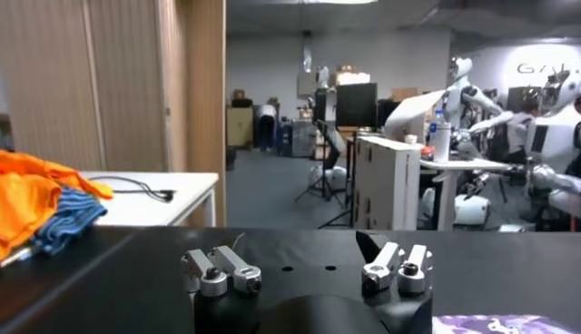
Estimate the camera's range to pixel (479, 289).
0.43 m from the camera.

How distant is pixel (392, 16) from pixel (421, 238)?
Approximately 7.52 m.

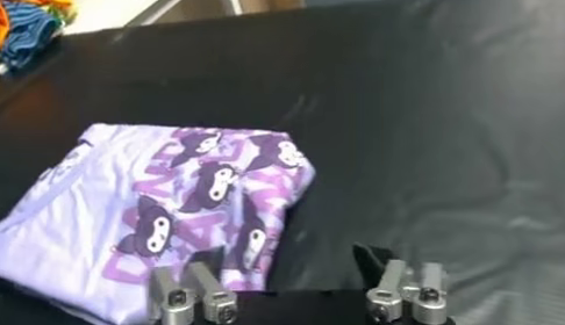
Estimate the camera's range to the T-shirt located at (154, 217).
0.28 m from the camera.

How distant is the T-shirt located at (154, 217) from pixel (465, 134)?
Approximately 0.25 m.

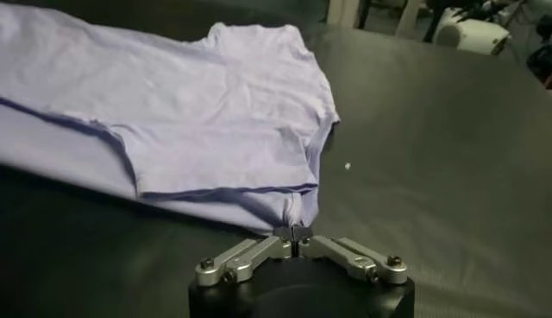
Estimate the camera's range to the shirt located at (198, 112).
0.32 m from the camera.

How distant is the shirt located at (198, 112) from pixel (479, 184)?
Approximately 0.31 m.

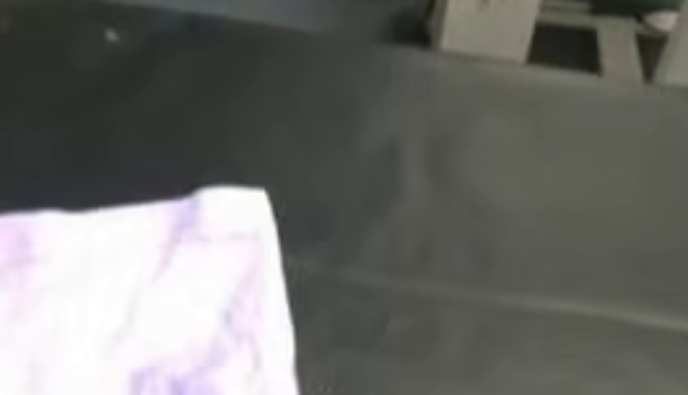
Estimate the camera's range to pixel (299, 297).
0.26 m from the camera.

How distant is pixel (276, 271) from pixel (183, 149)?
Approximately 0.07 m.

